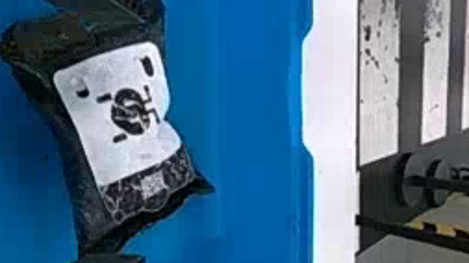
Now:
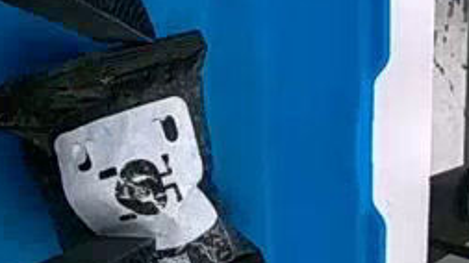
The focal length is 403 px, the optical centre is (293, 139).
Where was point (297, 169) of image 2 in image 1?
[240, 118]
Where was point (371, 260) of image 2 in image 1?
[302, 188]
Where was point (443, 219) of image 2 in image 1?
[381, 204]
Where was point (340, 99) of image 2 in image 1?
[274, 56]
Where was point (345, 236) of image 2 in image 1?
[281, 170]
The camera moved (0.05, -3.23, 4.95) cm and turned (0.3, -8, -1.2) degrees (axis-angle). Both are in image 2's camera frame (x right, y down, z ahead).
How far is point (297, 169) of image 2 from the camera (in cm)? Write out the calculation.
In image 1: (240, 118)
Lens distortion: small
With the camera's turn undone = (240, 118) rotated by (-0.3, 8, 1.2) degrees = (297, 120)
Parallax in y = 120 − 169 = -49 px
Pixels from centre = 120 − 139 = -19 px
Depth = (focal length × move down − pixels from centre × move ahead) ÷ parallax = (403 × (-3.23) − (-19) × 4.95) ÷ (-49) = (-1301.69 − (-94.05)) ÷ (-49) = -1207.64 ÷ (-49) = 24.6 cm
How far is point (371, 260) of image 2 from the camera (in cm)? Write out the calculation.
In image 1: (302, 188)
Lens distortion: small
With the camera's turn undone = (302, 188) rotated by (-0.3, 8, 1.2) degrees = (358, 192)
Parallax in y = 192 − 260 = -68 px
Pixels from centre = 192 − 139 = 53 px
Depth = (focal length × move down − pixels from centre × move ahead) ÷ parallax = (403 × (-3.23) − 53 × 4.95) ÷ (-68) = (-1301.69 − 262.35) ÷ (-68) = -1564.04 ÷ (-68) = 23.0 cm
